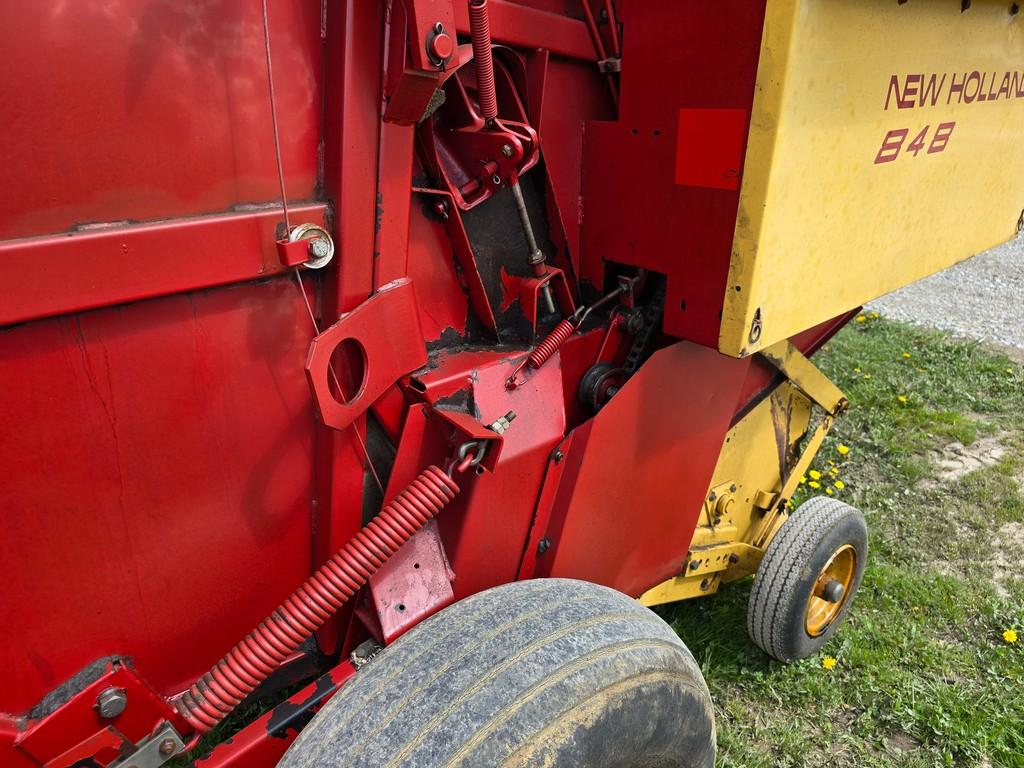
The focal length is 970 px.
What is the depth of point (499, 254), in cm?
182.6
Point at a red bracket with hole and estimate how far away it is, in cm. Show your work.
Location: (366, 353)
Opposite edges: (320, 415), (414, 293)
Size in pixels = √((414 − 320)² + (415 − 293)²) = 154 px
Real size ≈ 25.7 cm
Depth = focal length × real size ÷ size in pixels = 970 × 25.7 ÷ 154 = 161.9 cm
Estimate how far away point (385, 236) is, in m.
1.588
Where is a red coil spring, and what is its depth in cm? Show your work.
Location: (314, 601)
Opposite edges: (187, 720), (448, 476)
Size in pixels = √((448 − 187)² + (720 − 476)²) = 357 px
Real size ≈ 58.0 cm
Depth = focal length × real size ÷ size in pixels = 970 × 58.0 ÷ 357 = 157.6 cm
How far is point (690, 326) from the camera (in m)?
1.845
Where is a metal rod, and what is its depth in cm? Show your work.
Location: (532, 246)
Opposite edges: (514, 181), (552, 313)
Size in pixels = √((552 − 514)² + (313 − 181)²) = 137 px
Real size ≈ 26.3 cm
Depth = focal length × real size ÷ size in pixels = 970 × 26.3 ÷ 137 = 186.2 cm
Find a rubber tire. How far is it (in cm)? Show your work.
Location: (800, 576)
Opposite edges: (767, 653), (837, 502)
Size in pixels = √((837 − 767)² + (653 − 502)²) = 166 px
Real size ≈ 41.7 cm
Depth = focal length × real size ÷ size in pixels = 970 × 41.7 ÷ 166 = 243.7 cm
